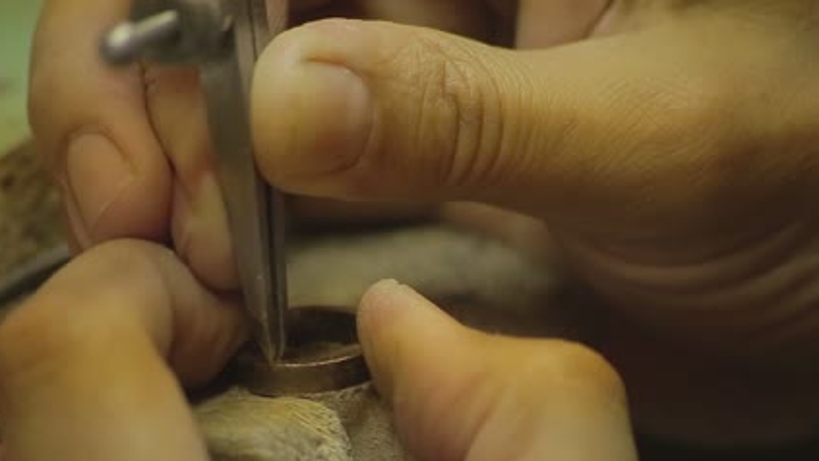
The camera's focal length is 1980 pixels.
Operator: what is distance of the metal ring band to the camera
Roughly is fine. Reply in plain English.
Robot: 258 mm or so.
